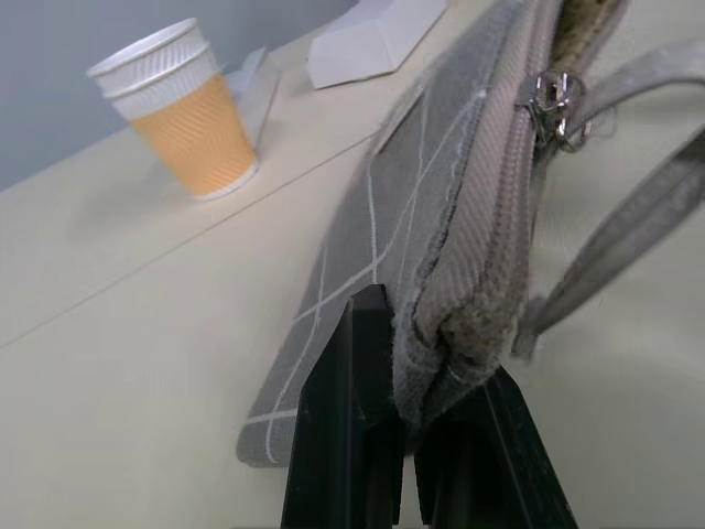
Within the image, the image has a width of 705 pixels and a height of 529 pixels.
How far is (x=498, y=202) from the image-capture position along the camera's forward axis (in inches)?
2.38

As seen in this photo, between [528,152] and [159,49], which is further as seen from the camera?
[159,49]

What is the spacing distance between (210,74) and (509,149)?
0.852ft

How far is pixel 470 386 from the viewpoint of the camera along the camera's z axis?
0.061 metres

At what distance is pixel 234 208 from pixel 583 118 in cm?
24.3

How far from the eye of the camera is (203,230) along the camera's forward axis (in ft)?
0.904

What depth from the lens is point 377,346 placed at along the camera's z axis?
67 millimetres

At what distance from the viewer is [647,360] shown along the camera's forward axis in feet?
0.372

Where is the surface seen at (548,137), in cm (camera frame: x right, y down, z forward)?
(3.1, -2.0, 6.8)

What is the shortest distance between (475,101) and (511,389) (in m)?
0.049

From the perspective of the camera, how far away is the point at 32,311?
27.3 centimetres

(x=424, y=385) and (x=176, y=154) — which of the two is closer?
(x=424, y=385)

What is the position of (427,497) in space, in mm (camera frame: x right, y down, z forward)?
(12, 35, 66)

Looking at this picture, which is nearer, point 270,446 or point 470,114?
point 470,114

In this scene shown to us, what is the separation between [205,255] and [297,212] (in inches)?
2.32

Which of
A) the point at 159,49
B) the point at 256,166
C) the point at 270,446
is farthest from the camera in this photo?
the point at 256,166

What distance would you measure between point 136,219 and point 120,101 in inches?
3.74

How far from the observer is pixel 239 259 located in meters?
0.235

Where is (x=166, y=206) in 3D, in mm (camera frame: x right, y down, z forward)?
(-138, -44, 326)

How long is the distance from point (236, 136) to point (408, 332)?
0.905ft

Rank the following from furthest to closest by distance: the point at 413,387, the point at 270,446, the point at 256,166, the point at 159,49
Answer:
the point at 256,166
the point at 159,49
the point at 270,446
the point at 413,387

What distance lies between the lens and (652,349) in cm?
11.5

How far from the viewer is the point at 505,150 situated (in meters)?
0.065
